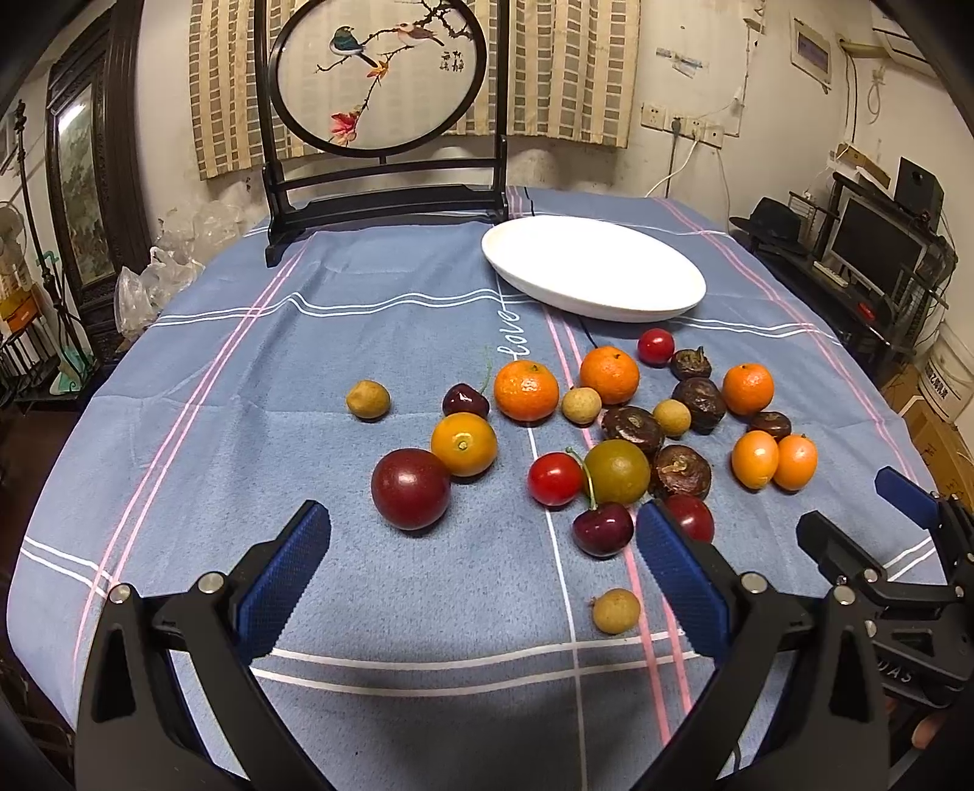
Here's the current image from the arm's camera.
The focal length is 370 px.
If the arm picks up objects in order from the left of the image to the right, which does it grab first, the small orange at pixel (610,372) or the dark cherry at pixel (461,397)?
The dark cherry.
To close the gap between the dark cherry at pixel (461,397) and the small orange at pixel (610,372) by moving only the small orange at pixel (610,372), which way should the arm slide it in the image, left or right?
Left.
